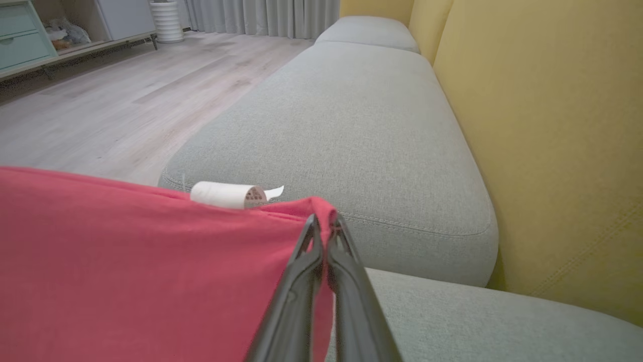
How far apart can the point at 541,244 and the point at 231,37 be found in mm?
3451

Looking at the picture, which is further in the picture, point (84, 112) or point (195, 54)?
point (195, 54)

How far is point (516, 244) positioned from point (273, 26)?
11.288ft

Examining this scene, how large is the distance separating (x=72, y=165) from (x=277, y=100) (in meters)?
0.951

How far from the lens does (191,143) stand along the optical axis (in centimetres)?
43.3

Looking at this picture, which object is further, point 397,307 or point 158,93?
point 158,93

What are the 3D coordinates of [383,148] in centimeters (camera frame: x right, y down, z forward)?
(10.4, -9.0, 42.2)

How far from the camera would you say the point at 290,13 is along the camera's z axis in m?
2.809

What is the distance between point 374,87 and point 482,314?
0.574 m

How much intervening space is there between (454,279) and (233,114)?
492 mm

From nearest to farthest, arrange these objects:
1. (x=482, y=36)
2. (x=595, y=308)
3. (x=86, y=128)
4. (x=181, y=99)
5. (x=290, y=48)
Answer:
(x=595, y=308) < (x=482, y=36) < (x=86, y=128) < (x=181, y=99) < (x=290, y=48)

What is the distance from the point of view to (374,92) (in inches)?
24.10

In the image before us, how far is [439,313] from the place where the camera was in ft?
0.711

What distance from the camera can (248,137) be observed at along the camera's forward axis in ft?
1.418

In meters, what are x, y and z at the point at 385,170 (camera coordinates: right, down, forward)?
(0.098, -0.047, 0.381)

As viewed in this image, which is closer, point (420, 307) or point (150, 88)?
point (420, 307)

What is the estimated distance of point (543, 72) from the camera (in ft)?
1.238

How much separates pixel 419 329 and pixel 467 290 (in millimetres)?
83

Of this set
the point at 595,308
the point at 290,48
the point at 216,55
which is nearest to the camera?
the point at 595,308

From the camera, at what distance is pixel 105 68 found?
1.859 m

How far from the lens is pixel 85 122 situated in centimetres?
119.1

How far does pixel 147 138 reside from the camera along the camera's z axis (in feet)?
3.600

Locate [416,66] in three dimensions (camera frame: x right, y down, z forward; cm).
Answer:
(33.8, -48.0, 87.5)
